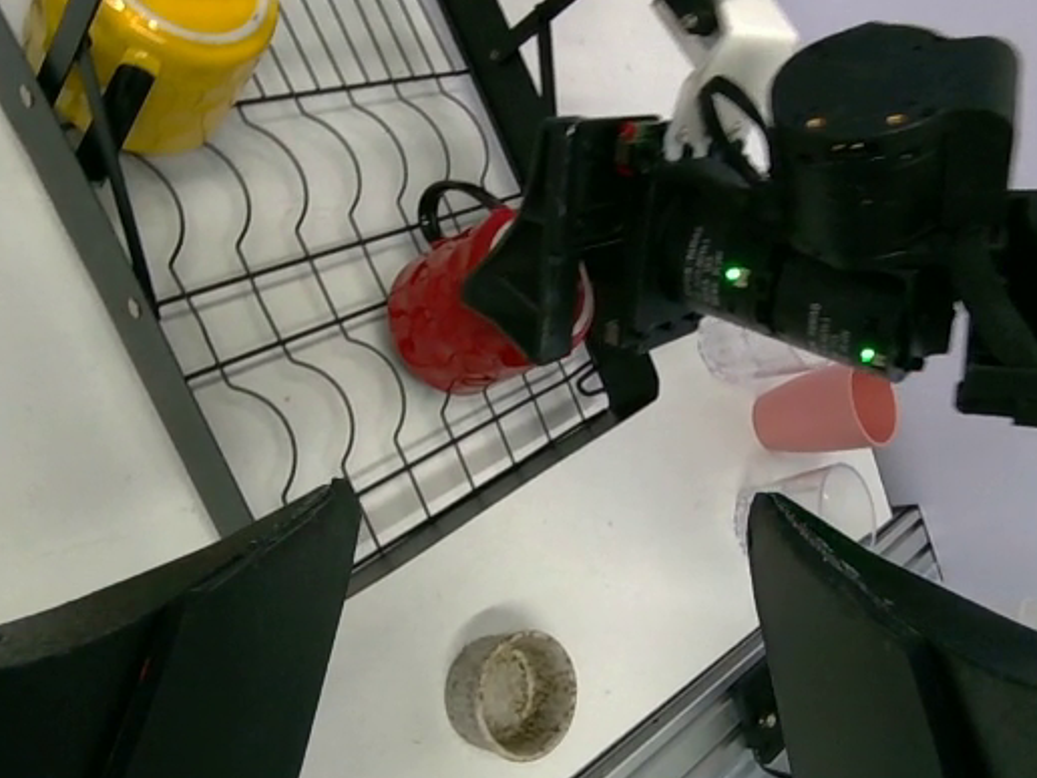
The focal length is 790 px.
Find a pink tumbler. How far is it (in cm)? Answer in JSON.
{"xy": [837, 407], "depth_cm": 64.2}
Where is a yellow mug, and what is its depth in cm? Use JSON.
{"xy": [185, 15], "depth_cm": 31.6}
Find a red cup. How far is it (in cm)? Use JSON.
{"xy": [453, 350], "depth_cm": 42.4}
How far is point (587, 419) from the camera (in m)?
0.559
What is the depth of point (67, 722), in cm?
6.8
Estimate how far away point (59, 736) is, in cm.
6.7
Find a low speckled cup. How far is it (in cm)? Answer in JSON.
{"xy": [511, 682], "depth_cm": 48.2}
